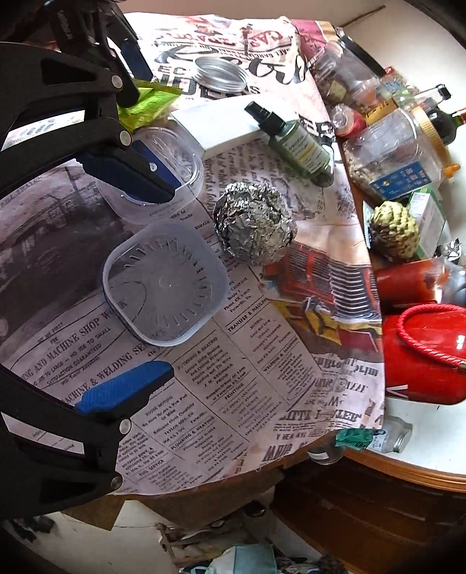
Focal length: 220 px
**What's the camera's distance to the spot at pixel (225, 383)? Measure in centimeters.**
14.6

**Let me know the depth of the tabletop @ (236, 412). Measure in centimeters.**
14.6

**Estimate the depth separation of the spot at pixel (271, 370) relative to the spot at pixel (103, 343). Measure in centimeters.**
4.4

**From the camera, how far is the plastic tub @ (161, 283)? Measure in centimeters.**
13.9

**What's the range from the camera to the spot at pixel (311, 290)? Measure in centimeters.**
18.9

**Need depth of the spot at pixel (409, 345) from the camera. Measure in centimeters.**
14.6

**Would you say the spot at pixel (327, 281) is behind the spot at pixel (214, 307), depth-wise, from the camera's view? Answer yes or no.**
yes

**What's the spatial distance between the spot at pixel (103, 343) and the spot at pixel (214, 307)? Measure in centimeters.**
7.9

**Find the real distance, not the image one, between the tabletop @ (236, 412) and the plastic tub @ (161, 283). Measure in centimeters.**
11.0

